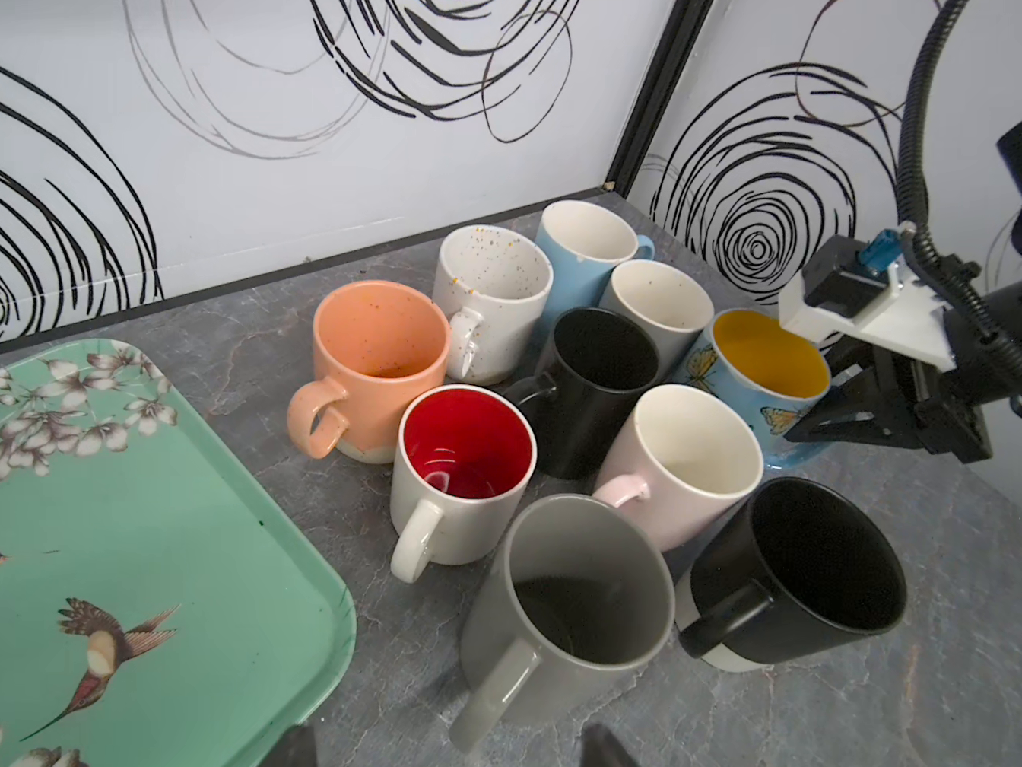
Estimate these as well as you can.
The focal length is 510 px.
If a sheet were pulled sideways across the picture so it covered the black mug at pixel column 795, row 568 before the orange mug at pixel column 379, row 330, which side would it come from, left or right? Right.
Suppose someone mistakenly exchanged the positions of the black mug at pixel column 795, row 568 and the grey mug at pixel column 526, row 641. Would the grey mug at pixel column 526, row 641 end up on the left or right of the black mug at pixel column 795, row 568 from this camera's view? Right.
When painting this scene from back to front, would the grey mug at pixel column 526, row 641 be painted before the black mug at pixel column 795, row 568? No.
